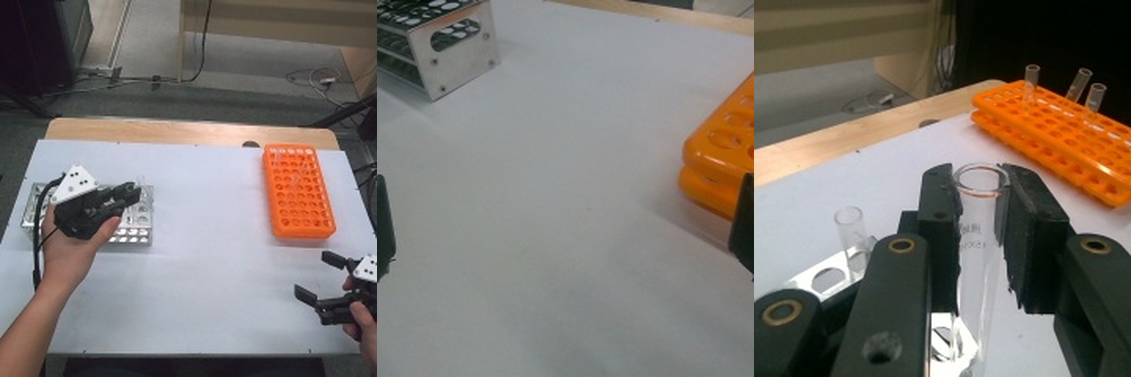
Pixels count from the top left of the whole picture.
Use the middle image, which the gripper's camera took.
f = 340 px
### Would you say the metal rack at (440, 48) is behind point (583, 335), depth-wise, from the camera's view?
yes

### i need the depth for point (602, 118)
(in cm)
Approximately 31.0 centimeters.

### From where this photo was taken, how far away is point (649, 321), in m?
I'd estimate 0.181 meters.

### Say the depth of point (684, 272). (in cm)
20.0 centimeters from the camera.

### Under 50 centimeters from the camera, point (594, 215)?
yes

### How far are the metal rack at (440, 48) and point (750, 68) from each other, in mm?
They're about 310 millimeters apart.

